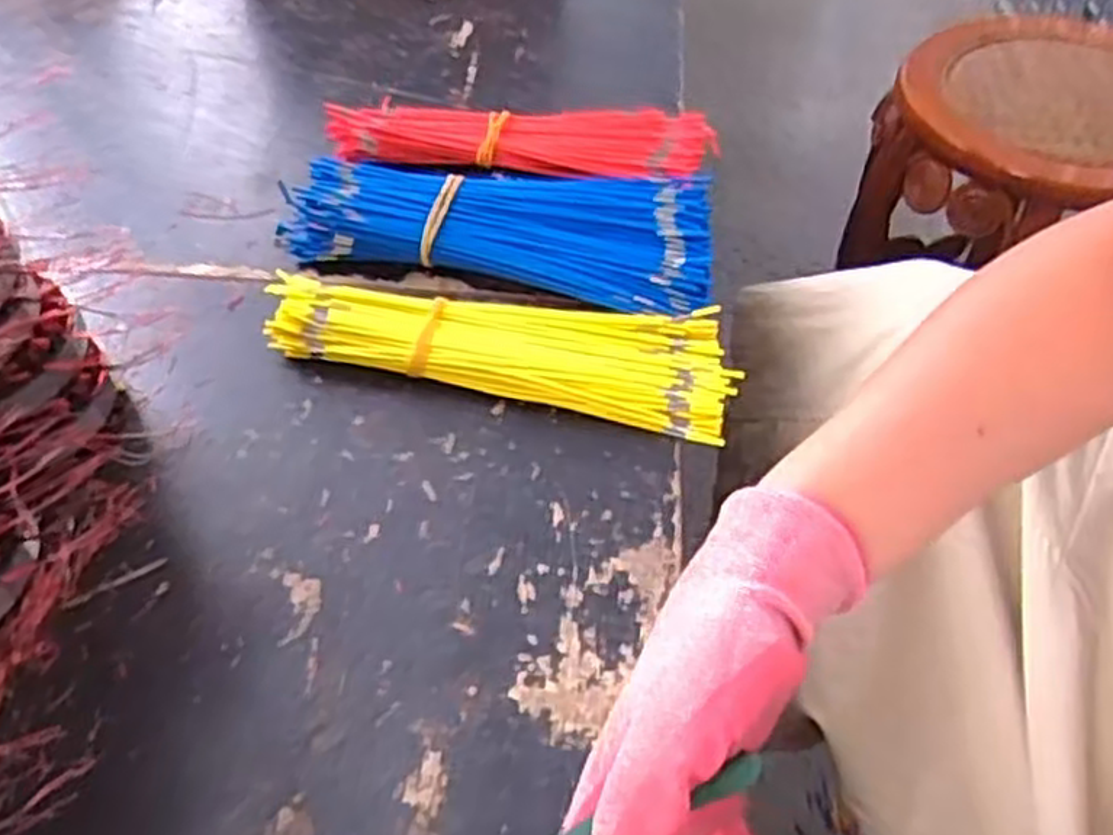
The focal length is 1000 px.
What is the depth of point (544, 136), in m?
0.65
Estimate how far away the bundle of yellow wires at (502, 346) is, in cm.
53.2
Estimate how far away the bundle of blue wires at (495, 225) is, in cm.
59.0
